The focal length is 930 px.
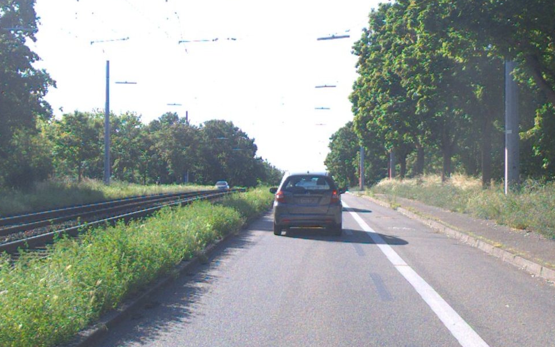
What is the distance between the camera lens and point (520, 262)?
1612 centimetres

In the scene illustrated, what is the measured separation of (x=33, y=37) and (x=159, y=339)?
143 ft

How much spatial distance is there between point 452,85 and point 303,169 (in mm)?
13088

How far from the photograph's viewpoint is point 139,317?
9.71 m

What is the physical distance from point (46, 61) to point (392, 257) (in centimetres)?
3520

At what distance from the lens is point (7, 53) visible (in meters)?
47.8

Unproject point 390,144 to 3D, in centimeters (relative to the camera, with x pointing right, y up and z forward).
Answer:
(917, 219, 7457)

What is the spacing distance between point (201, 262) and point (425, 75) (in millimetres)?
20832

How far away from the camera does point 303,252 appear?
57.6 feet

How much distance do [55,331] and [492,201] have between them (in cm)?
2363

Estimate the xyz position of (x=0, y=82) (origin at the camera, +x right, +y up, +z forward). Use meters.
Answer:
(-14.47, 4.53, 49.66)

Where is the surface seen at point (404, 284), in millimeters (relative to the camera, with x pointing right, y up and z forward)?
(1745, -1444, 12618)

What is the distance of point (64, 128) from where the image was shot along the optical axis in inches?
2808

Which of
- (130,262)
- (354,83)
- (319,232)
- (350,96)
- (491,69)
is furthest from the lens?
(350,96)

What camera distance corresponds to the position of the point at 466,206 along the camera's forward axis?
32283 mm

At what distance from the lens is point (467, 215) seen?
2924 centimetres

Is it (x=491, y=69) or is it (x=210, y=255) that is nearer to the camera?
(x=210, y=255)

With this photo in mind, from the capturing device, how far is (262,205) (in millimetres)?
34321

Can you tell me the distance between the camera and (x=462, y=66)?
109 feet

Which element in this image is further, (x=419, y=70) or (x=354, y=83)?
(x=354, y=83)

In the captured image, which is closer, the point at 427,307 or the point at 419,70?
the point at 427,307

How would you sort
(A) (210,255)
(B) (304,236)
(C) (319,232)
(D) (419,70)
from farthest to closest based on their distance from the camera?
(D) (419,70)
(C) (319,232)
(B) (304,236)
(A) (210,255)

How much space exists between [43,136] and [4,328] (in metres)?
74.5
